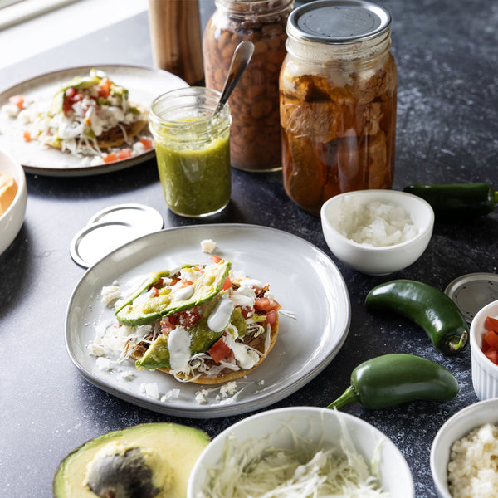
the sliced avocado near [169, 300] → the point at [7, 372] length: 130 mm.
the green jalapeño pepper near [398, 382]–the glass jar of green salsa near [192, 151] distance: 269 mm.
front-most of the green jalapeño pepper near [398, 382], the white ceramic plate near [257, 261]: The green jalapeño pepper.
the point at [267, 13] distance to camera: 816 mm.
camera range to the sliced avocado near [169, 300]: 695 mm.
